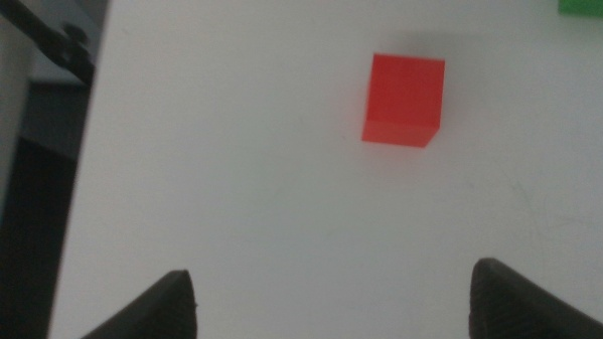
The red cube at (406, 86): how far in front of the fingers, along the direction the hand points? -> about 21.3 centimetres
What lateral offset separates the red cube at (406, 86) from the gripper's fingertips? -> 5.4 centimetres to the right
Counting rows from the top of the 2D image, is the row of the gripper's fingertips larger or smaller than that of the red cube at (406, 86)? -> larger
